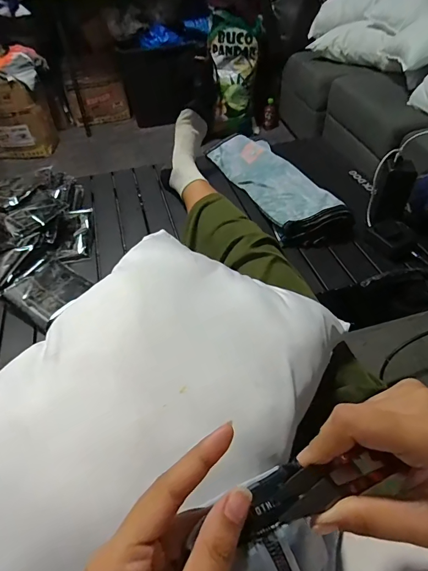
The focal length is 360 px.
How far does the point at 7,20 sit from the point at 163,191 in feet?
7.10

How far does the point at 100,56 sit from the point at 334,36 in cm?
135.7

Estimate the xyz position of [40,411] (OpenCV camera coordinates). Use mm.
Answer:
(-131, 95, 267)

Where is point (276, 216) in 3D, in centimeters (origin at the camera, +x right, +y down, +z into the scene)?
(13.7, -15.1, 77.9)

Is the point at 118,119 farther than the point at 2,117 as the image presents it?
Yes

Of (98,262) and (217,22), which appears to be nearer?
(98,262)

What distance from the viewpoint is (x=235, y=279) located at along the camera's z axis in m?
0.44

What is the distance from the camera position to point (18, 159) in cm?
202.4

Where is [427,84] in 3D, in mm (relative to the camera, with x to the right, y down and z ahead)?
(750, -706, 1246)

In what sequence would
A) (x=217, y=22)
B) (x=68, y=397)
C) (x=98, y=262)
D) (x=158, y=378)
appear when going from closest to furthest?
(x=68, y=397)
(x=158, y=378)
(x=98, y=262)
(x=217, y=22)

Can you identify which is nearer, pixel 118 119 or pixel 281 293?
pixel 281 293

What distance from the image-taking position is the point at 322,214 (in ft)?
2.42

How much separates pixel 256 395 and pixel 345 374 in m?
0.19

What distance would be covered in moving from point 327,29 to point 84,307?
1.96 meters

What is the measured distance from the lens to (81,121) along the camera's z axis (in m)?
2.25

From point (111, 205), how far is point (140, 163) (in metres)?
1.27

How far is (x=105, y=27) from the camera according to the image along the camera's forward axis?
2063mm

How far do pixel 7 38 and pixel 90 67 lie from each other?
23.57 inches

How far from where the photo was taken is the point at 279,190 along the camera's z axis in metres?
0.84

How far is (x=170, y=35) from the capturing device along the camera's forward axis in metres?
1.88

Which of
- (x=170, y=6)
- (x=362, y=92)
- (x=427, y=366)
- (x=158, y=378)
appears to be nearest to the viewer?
(x=158, y=378)

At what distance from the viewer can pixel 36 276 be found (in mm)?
689

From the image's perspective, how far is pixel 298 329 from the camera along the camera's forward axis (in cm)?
39.4
